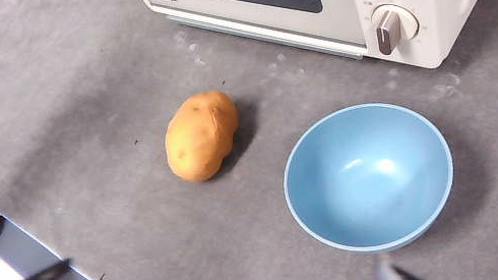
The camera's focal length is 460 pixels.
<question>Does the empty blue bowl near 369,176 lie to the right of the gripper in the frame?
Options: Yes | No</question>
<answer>Yes</answer>
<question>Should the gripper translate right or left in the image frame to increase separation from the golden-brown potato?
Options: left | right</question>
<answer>right</answer>
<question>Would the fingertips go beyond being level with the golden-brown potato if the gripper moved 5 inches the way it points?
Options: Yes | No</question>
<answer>No</answer>
